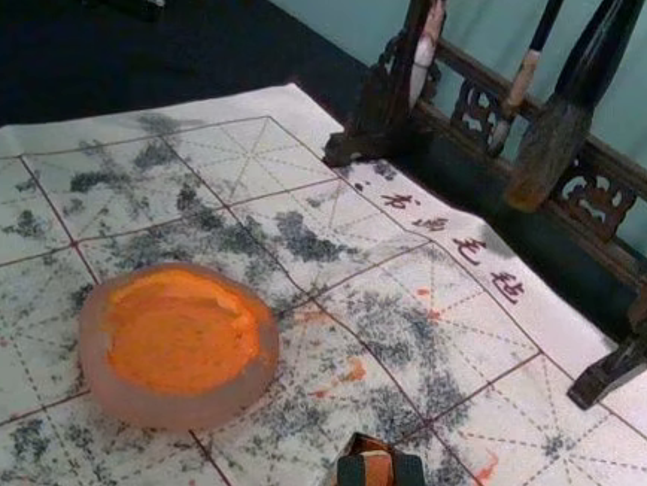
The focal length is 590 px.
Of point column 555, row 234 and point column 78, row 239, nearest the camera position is point column 78, row 239.
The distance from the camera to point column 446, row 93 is 20 inches.
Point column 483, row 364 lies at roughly 13 inches from the camera.
